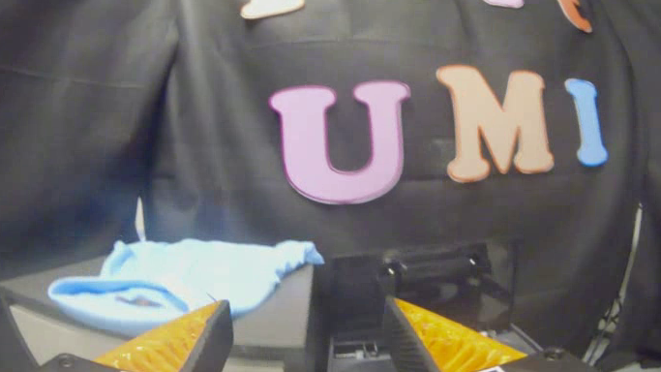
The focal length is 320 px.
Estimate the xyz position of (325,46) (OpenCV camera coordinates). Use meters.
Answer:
(-0.008, -0.389, 0.702)

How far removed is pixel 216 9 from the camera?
2.296 feet

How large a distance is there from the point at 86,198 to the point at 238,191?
35.0 centimetres

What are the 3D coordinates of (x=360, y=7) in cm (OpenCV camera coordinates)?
(8.5, -53.2, 70.2)

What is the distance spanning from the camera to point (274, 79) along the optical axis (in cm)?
71.2

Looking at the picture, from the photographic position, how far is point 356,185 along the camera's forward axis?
0.710m

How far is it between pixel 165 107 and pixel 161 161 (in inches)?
5.68

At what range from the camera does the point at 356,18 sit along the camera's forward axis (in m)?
0.701

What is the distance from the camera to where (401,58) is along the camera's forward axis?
69.7 cm

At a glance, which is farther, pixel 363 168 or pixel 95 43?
pixel 363 168

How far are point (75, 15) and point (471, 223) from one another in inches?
39.73

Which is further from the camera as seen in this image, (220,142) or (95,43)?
(220,142)

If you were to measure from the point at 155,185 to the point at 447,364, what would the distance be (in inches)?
27.97

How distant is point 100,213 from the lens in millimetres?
490

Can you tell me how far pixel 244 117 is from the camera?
0.716m

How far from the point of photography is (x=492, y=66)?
0.694 meters

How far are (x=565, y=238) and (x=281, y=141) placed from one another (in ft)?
2.724

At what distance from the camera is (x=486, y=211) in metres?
0.702

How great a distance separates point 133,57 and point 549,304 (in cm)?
129.5

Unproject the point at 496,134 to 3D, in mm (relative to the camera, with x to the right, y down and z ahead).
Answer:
(406, -141, 687)
